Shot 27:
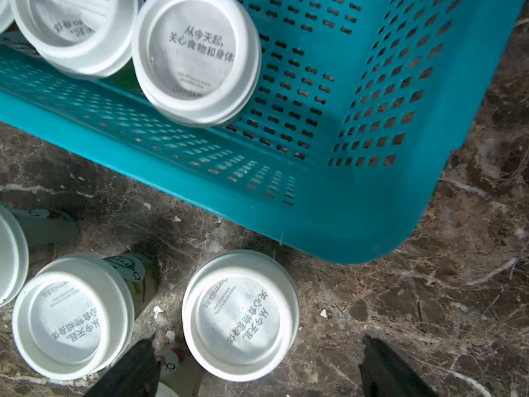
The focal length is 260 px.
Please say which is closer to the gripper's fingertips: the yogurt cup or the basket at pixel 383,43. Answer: The yogurt cup.
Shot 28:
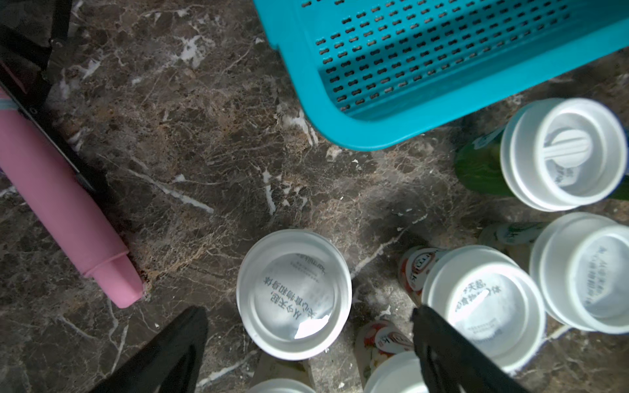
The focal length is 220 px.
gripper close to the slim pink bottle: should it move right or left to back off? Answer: Right.
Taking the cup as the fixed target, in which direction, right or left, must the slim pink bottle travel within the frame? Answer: Right.
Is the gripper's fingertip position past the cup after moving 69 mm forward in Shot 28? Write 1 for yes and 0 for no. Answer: 1
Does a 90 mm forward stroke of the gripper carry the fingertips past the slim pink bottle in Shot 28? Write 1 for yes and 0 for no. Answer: 1
